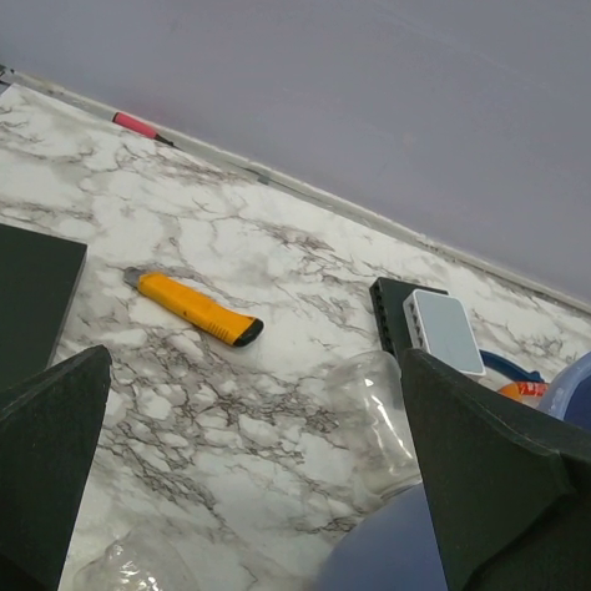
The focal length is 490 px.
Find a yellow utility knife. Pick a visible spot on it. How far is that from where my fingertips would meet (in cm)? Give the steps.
Where the fingertips would meet: at (255, 359), depth ≈ 14.9 cm
Yellow utility knife: at (236, 329), depth ≈ 46.2 cm
Ahead = object depth - fingertip depth = 46.2 - 14.9 = 31.3 cm
Right of the fingertips ≈ -3.2 cm
Down from the fingertips ≈ 1.1 cm
Total distance = sqrt(ahead^2 + right^2 + down^2) = sqrt(31.3^2 + (-3.2)^2 + 1.1^2) = 31.5 cm
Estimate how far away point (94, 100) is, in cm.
63.4
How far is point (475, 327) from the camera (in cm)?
62.9
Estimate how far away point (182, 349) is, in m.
0.46
